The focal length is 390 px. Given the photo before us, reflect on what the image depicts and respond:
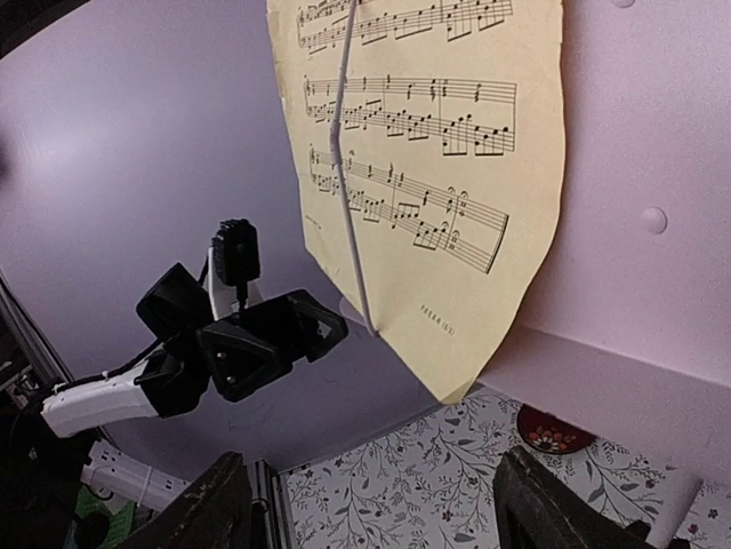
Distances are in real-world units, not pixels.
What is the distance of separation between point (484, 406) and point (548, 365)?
65.2 cm

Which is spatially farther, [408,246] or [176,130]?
[176,130]

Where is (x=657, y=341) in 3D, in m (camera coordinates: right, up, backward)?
(0.091, -0.021, -0.097)

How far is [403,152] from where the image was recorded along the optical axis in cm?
17.1

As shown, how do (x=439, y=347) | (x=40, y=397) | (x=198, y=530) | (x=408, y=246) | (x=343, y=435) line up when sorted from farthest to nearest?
(x=343, y=435), (x=40, y=397), (x=408, y=246), (x=439, y=347), (x=198, y=530)

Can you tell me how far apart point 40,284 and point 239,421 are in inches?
18.33

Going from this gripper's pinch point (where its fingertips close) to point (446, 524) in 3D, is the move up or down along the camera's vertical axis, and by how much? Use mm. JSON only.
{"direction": "down", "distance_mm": 335}

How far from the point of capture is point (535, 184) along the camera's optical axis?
11.7 centimetres

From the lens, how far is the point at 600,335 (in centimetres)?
11.7

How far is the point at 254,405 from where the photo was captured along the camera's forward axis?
0.707 metres

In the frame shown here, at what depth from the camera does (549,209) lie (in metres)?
0.115

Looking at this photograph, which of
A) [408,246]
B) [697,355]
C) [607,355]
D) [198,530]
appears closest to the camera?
[198,530]

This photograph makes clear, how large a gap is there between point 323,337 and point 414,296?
18.5 cm

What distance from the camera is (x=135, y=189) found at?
0.535 metres

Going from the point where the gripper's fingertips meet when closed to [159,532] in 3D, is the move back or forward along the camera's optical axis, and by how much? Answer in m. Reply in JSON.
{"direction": "back", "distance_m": 0.039}

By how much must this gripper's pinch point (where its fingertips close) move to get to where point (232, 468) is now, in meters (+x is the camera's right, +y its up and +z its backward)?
(-0.035, 0.004, 0.009)

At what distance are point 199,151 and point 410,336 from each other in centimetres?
52.7

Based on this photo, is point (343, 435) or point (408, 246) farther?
point (343, 435)

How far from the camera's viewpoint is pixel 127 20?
0.443 m

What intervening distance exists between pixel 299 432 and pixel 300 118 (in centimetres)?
67.6

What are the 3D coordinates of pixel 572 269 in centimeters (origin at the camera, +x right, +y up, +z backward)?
(6.9, 0.1, -11.9)

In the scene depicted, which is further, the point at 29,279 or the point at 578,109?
the point at 29,279

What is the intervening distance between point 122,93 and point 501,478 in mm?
666

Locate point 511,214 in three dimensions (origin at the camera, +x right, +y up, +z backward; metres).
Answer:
(0.050, 0.020, -0.128)

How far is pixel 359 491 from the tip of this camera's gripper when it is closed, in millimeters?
622

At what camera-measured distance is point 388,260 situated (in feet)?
0.618

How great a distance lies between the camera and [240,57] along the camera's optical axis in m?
0.523
